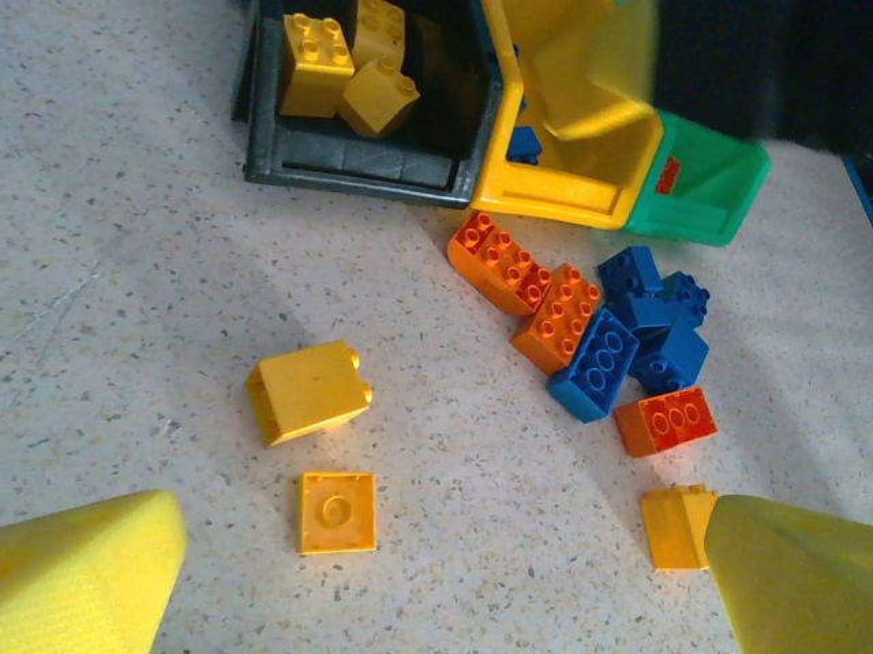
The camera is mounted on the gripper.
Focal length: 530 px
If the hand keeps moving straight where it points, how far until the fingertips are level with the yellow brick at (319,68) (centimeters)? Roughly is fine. 23 cm
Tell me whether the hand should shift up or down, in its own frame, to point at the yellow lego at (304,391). down
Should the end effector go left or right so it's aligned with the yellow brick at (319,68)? left
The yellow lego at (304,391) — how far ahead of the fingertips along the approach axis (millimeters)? 108 mm
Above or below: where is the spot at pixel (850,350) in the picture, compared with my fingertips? above
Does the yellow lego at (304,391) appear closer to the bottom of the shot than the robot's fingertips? no
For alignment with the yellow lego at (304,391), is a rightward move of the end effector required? no
